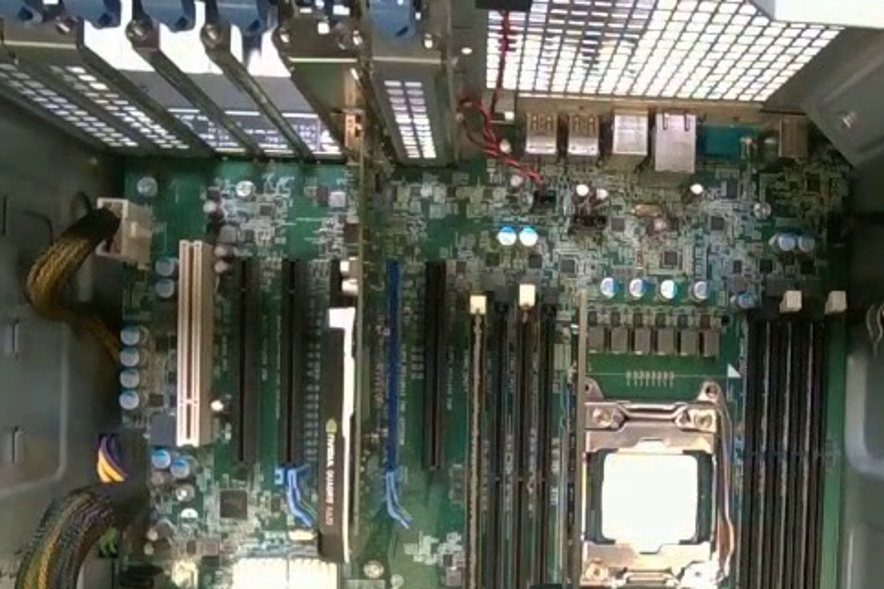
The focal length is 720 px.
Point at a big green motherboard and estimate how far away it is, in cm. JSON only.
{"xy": [366, 483], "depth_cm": 26.1}
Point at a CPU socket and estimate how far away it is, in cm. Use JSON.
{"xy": [652, 452], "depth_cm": 31.9}
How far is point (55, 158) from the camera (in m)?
0.271
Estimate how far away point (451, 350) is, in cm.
31.8
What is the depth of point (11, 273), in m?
0.248
